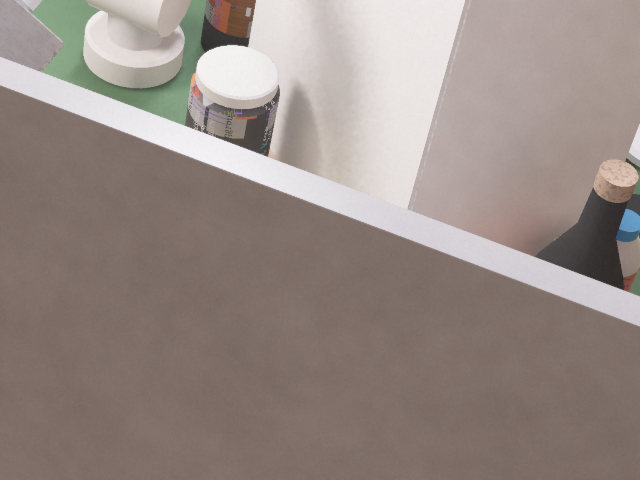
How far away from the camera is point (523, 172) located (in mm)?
1409

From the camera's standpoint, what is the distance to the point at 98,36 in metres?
1.706

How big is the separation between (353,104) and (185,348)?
21.93 inches

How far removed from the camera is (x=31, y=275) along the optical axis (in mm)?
957

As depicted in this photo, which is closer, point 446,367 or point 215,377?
point 446,367

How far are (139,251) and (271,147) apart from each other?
774 millimetres

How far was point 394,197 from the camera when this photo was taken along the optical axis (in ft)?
4.640

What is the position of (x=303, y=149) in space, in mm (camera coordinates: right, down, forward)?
(-16, -85, 1596)

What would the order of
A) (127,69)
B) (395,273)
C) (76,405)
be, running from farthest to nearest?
1. (127,69)
2. (76,405)
3. (395,273)

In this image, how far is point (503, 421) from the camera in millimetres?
898

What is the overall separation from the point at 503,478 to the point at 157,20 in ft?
2.741

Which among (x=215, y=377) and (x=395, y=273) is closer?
(x=395, y=273)

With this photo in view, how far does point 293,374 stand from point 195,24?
92.8 cm

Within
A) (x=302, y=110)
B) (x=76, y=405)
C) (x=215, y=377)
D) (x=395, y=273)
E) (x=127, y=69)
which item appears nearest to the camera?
(x=395, y=273)

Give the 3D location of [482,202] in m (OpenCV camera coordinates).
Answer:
(0.136, -0.031, 1.419)

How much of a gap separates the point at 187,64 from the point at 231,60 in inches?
8.43

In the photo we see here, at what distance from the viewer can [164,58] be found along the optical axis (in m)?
1.700

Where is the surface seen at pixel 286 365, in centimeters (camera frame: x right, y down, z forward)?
(-1.8, 6.9, 93.0)

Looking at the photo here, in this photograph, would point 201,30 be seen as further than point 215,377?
Yes

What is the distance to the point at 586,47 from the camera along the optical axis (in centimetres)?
132.4

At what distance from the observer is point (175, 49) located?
5.615ft

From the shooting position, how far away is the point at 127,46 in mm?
1697

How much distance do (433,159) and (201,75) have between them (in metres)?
0.273
